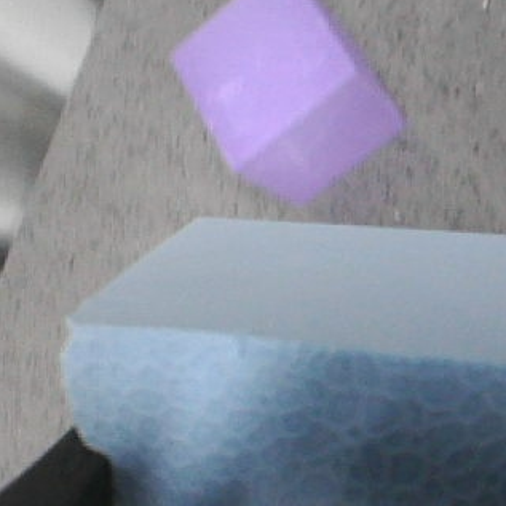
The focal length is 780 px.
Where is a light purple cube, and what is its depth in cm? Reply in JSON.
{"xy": [291, 99], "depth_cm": 28.6}
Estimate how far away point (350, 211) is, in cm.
33.5
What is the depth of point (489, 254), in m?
0.128
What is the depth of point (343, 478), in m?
0.092
